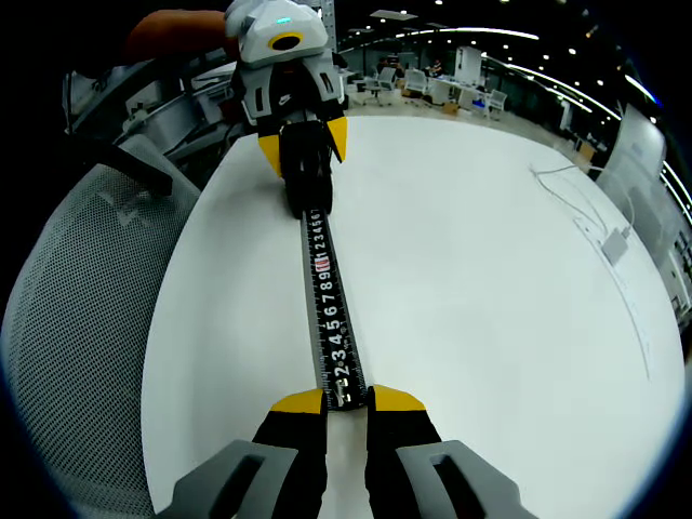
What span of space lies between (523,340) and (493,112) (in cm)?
455.3

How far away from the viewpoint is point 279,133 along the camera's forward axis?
19.0 centimetres

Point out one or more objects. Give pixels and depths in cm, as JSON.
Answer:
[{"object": "case", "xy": [304, 161], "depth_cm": 18.7}]

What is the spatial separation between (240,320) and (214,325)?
0.074 feet

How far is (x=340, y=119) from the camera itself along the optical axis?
0.615 feet

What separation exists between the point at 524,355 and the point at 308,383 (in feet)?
0.509

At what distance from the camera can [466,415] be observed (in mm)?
107

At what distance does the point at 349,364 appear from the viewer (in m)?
0.120

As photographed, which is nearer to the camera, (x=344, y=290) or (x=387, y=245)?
(x=344, y=290)

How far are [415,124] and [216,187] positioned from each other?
16.63 inches

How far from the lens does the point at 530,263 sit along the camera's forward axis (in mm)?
178

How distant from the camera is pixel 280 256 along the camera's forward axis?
0.607ft

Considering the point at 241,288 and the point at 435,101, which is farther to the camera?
the point at 435,101

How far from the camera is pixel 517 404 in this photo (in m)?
0.105

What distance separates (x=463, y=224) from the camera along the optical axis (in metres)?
0.208

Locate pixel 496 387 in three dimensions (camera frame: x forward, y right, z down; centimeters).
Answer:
(11.5, 9.8, 7.5)

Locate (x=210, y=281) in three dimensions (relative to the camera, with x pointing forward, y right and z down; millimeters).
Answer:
(171, -119, 6)

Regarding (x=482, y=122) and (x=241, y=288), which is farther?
(x=482, y=122)
